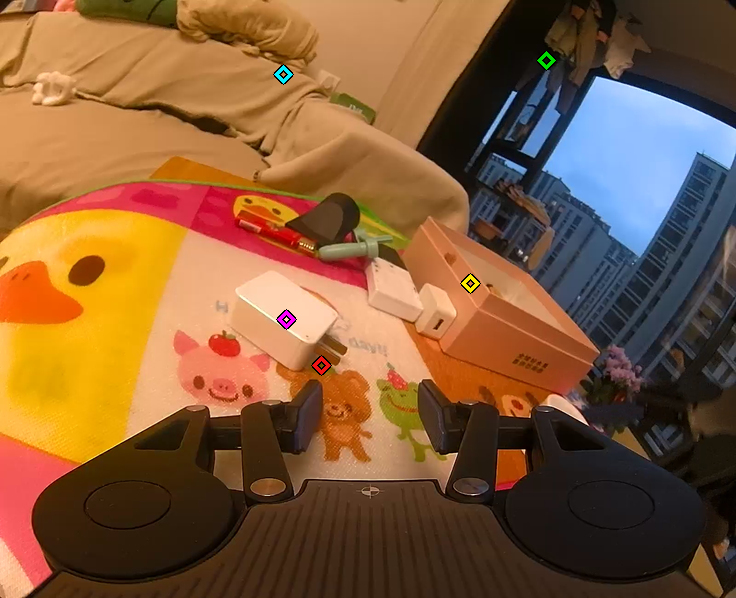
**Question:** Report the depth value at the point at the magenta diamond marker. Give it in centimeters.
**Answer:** It's about 18.3 cm away.

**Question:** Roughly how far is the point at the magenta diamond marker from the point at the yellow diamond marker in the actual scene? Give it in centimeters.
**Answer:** It's about 17.7 cm.

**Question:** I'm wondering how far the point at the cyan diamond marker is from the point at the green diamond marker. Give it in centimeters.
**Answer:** Looks like 196.3 cm.

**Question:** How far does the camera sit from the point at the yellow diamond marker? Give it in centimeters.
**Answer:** 29.6 cm or so.

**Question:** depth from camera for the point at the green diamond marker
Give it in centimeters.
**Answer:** It's roughly 168.5 cm from the lens.

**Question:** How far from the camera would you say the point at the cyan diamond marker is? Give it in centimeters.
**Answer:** Depth: 84.7 cm.

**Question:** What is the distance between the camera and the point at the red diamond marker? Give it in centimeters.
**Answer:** The point at the red diamond marker sits about 20.3 cm away.

